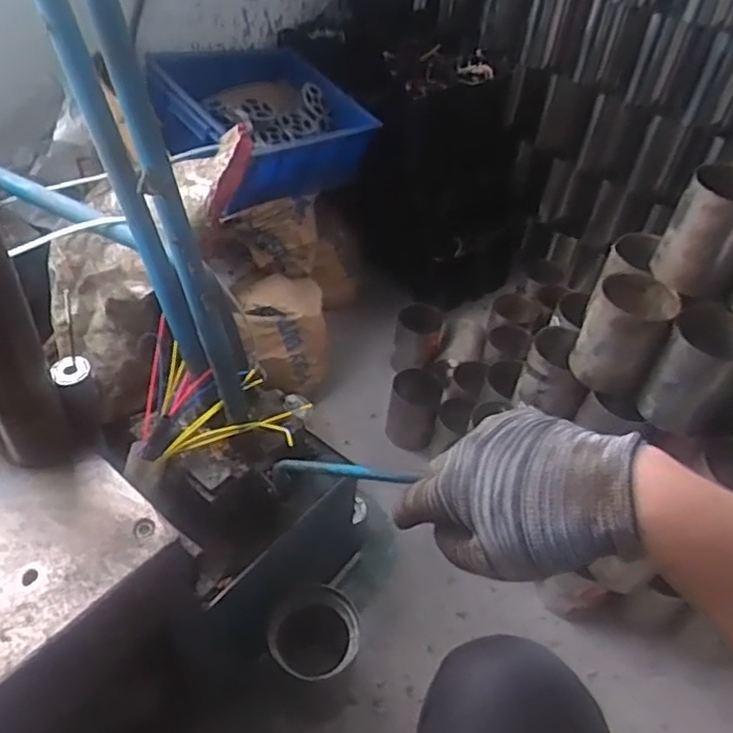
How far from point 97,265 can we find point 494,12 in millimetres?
1056

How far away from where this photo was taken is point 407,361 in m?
1.381

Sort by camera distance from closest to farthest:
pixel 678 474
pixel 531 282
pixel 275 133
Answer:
pixel 678 474, pixel 275 133, pixel 531 282

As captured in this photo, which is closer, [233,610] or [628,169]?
[233,610]

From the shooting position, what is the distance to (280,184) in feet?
4.009

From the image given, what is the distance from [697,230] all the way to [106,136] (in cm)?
64.3

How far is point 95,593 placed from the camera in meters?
0.584

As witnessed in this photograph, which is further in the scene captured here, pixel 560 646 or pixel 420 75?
pixel 420 75

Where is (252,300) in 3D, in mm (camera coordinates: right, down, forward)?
(-214, -124, 1234)

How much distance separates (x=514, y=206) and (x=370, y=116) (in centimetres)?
43.6

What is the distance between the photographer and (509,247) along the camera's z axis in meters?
1.602

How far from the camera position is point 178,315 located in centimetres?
69.3

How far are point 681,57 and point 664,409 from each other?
0.810 metres

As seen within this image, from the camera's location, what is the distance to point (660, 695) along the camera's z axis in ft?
3.143

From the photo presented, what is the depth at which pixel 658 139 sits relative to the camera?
1.326 meters

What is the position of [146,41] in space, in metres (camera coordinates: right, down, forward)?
(-0.403, -0.596, 1.187)

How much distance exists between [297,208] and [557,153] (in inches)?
24.21

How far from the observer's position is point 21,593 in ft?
1.895

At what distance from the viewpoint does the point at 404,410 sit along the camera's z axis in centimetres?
122.6

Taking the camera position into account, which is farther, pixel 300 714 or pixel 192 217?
pixel 300 714

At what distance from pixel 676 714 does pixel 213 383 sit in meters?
0.767

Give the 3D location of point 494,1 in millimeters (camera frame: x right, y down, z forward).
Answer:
(271, -777, 1416)

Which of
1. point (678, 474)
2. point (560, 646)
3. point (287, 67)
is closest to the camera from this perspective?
point (678, 474)
